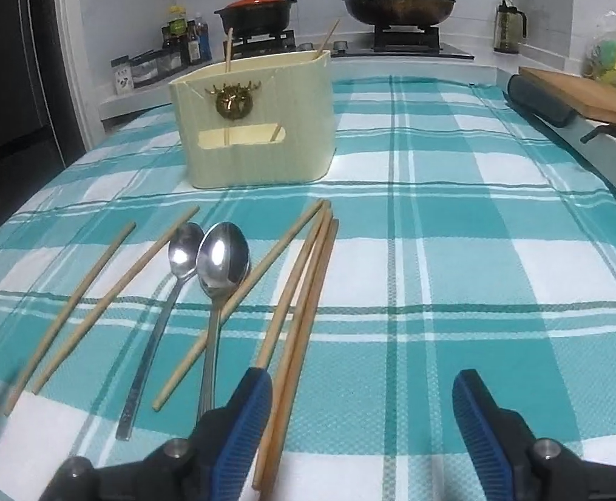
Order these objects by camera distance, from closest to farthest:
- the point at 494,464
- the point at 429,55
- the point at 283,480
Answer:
1. the point at 494,464
2. the point at 283,480
3. the point at 429,55

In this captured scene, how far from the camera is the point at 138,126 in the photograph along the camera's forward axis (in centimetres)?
75.7

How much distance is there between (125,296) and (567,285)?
12.94 inches

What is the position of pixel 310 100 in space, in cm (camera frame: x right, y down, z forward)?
(-0.1, -14.3, 33.7)

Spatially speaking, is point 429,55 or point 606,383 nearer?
point 606,383

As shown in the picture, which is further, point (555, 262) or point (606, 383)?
point (555, 262)

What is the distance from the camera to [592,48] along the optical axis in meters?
0.636

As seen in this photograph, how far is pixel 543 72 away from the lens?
1.759ft

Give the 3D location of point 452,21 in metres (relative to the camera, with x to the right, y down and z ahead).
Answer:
(0.486, -0.844, 1.093)

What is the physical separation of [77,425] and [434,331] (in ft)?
0.734

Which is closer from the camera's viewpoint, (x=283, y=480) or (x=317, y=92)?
(x=283, y=480)

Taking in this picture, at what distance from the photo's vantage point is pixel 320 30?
3.963 ft

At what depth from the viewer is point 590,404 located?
0.141 m

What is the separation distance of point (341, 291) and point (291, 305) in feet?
0.112

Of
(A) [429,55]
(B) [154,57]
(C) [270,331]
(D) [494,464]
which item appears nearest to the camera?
(D) [494,464]

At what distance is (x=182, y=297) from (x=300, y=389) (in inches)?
4.74

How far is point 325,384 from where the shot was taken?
18.7cm

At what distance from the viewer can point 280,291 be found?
0.827ft

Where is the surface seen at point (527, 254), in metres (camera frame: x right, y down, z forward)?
(0.164, 0.001, 0.247)

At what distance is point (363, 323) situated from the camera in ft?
0.717

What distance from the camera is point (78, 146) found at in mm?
883

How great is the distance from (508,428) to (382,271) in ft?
0.605

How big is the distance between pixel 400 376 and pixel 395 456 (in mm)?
46
